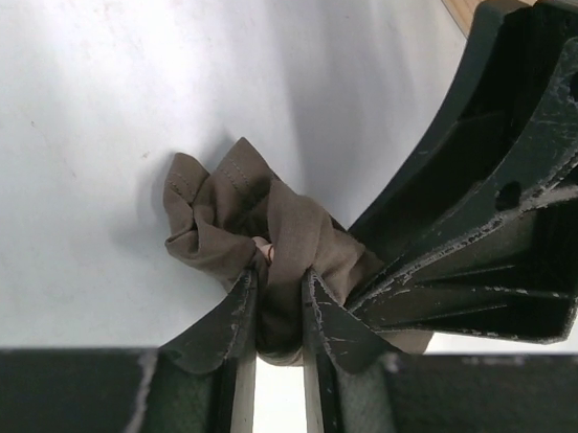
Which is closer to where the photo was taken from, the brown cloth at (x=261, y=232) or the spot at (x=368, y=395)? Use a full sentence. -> When the brown cloth at (x=261, y=232) and the spot at (x=368, y=395) are compared by distance to the camera, the closer is the spot at (x=368, y=395).
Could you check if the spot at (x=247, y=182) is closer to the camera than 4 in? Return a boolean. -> false
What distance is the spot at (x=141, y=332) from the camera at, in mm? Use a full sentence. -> The spot at (x=141, y=332) sits 152 mm from the camera.
